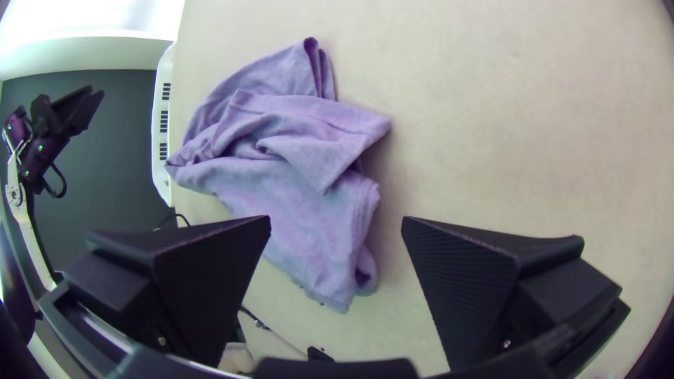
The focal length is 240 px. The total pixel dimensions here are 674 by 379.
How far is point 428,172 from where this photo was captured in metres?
0.159

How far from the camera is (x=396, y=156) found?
0.173m

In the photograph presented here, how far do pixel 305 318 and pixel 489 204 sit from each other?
25.9 centimetres

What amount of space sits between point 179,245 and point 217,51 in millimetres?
391

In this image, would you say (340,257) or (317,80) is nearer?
(340,257)

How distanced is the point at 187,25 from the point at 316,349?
754 mm

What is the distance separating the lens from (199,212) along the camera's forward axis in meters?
0.450

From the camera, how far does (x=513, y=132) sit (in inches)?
4.71

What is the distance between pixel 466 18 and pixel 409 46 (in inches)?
1.91

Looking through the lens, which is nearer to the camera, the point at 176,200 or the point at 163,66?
the point at 176,200

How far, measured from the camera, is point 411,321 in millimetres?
173

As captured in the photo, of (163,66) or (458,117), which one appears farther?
(163,66)

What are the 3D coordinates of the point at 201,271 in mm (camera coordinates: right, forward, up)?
(-40, 58, -33)

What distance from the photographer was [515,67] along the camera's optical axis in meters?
0.112

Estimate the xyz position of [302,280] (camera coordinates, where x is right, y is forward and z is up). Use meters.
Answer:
(-0.030, 0.187, -0.102)

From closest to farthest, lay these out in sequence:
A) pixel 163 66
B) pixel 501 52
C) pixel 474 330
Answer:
1. pixel 474 330
2. pixel 501 52
3. pixel 163 66

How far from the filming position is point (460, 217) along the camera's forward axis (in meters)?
0.146

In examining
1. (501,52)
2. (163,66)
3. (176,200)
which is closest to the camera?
(501,52)

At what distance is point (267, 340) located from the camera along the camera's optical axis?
1.154 ft

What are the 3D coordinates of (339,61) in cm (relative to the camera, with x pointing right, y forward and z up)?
(0.2, 19.5, 8.5)

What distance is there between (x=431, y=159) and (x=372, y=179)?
50 mm

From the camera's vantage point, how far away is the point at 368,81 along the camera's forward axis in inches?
7.10

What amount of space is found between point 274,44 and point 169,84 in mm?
927
